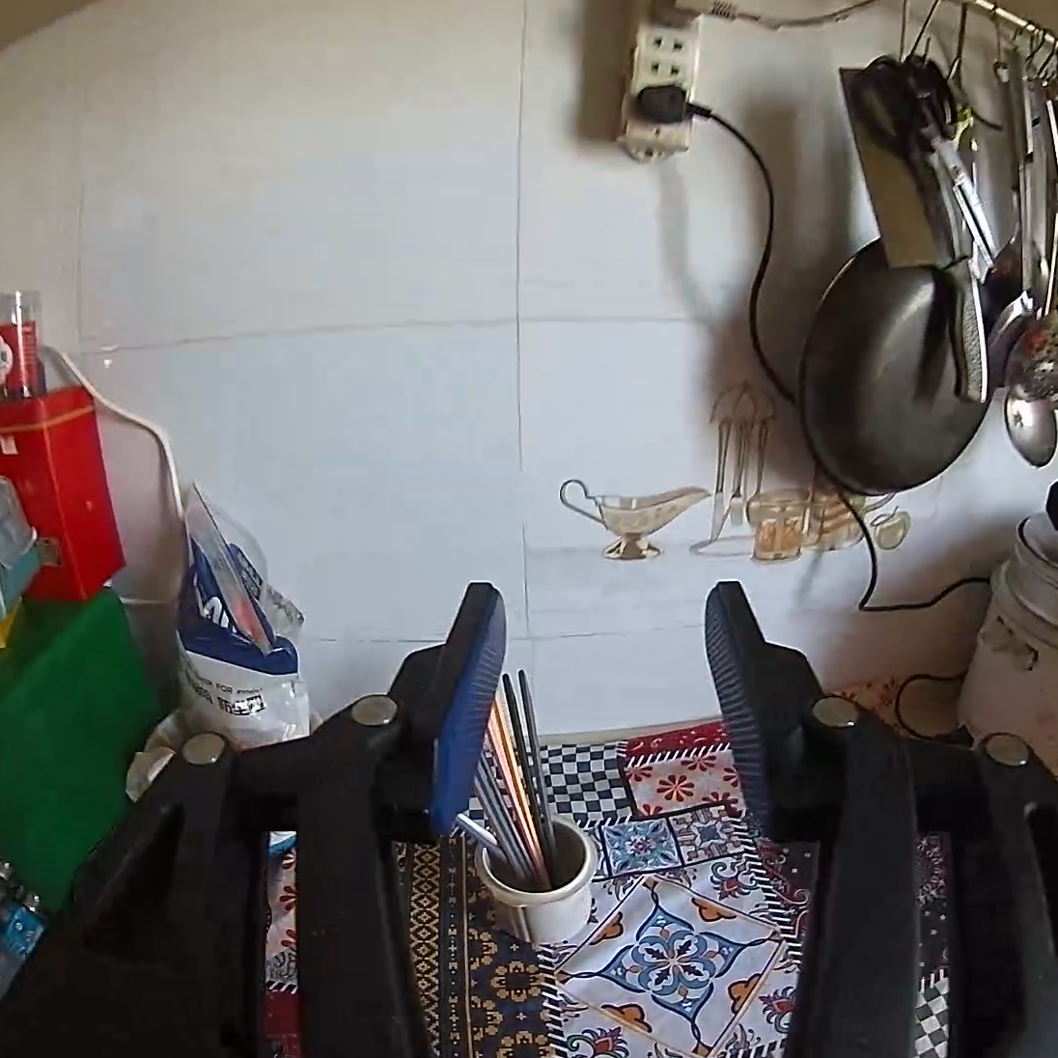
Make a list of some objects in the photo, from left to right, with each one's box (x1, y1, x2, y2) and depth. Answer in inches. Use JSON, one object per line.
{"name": "white plastic bag", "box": [178, 487, 311, 749], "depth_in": 14.9}
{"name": "white ceramic cup", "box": [477, 818, 598, 944], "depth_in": 13.7}
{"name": "black frying pan", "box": [797, 245, 988, 492], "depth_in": 17.6}
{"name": "metal ladle", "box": [1004, 392, 1058, 467], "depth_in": 19.8}

